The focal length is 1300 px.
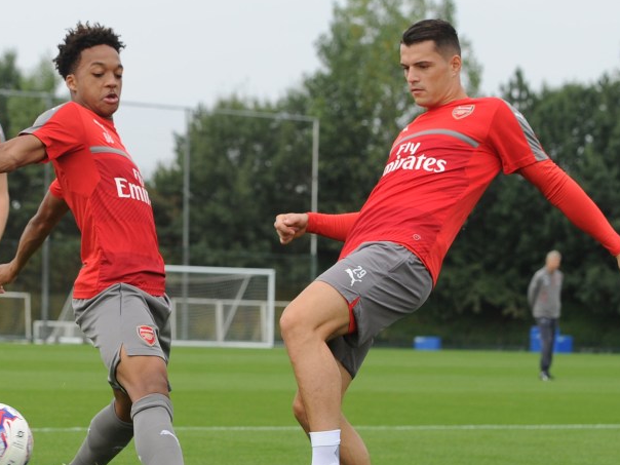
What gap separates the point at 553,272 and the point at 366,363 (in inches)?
219

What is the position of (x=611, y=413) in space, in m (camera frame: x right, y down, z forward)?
(3.12, 1.87, 13.53)

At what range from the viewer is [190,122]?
39.9 metres

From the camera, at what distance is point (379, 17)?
5633 centimetres

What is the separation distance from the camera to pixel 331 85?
54296 millimetres

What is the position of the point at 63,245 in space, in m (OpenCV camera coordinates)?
(-7.03, 0.38, 36.68)

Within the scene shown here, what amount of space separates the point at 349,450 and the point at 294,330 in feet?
1.82

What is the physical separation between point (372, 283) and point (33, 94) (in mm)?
30482

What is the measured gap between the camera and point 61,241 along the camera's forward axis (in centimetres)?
3730

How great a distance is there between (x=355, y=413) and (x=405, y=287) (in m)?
7.97

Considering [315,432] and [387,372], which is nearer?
[315,432]

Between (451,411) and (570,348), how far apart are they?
31637 mm

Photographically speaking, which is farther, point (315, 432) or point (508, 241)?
point (508, 241)

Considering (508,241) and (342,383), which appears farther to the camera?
(508,241)

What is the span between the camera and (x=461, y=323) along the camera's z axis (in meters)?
49.0

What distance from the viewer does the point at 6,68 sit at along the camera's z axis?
6868cm

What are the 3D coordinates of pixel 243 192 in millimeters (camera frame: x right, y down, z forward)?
(-2358, -1425, 46163)

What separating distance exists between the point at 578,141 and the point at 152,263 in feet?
154

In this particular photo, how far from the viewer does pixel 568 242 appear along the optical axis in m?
49.0

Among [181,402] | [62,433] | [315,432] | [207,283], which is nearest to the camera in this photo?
[315,432]

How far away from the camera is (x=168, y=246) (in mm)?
41664

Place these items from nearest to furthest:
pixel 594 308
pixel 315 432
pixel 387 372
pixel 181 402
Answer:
pixel 315 432 → pixel 181 402 → pixel 387 372 → pixel 594 308

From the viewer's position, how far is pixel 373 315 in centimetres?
493
